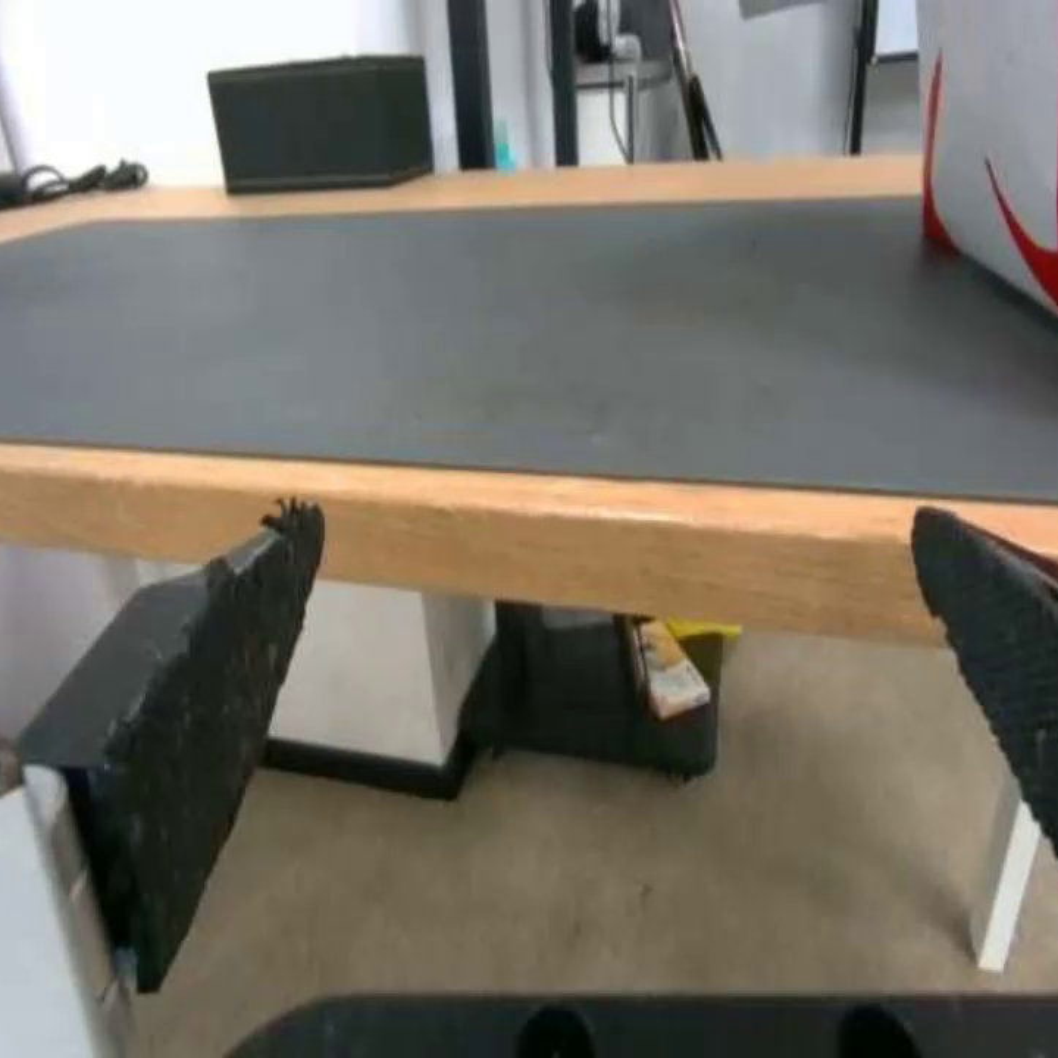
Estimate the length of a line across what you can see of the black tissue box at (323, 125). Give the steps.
True size ~ 22.4 cm
Edges: (217, 136), (428, 115)
Size in pixels = sqrt((428 - 217)**2 + (136 - 115)**2) = 212 px
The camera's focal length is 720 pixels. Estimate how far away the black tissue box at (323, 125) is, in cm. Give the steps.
Depth = focal length * true size / size in pixels = 720 * 22.4 / 212 = 76.1 cm
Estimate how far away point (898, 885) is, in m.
1.026
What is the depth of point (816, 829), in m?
1.108
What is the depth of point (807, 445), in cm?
24.7
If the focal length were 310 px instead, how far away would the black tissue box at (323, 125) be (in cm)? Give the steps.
Depth = focal length * true size / size in pixels = 310 * 22.4 / 212 = 32.8 cm
